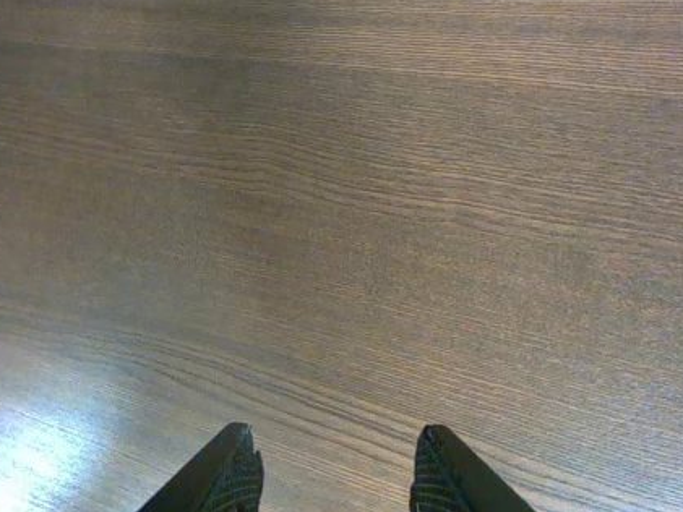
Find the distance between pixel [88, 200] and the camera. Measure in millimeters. 462 mm.
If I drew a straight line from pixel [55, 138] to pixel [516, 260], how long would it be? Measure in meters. 0.416 m.
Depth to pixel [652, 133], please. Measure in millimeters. 336 mm.
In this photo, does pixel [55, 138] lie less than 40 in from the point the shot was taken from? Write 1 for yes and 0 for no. 1
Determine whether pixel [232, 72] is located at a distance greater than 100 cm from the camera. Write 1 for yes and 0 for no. 0
